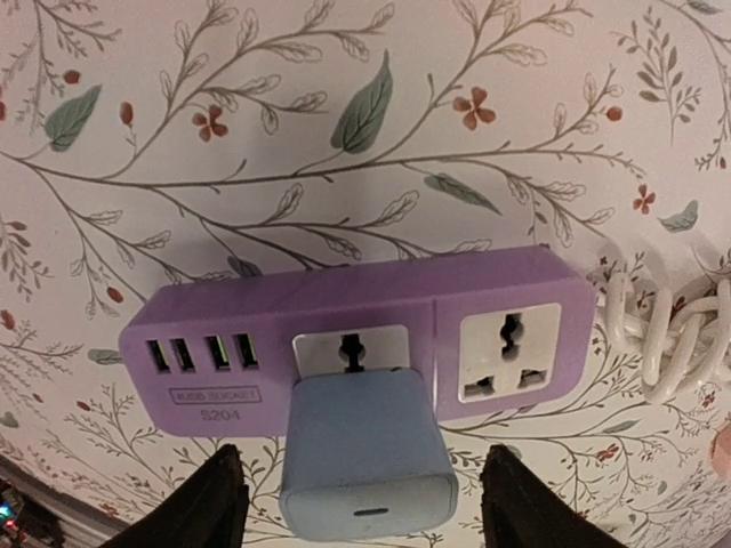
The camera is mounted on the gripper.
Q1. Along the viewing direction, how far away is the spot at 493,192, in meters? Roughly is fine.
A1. 0.13 m

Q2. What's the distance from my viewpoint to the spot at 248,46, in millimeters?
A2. 108 mm

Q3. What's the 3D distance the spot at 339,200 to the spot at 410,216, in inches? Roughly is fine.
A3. 1 in

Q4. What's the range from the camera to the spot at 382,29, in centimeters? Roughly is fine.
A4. 11 cm

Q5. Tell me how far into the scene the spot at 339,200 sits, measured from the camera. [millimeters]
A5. 128 mm

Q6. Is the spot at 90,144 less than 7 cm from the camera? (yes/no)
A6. no

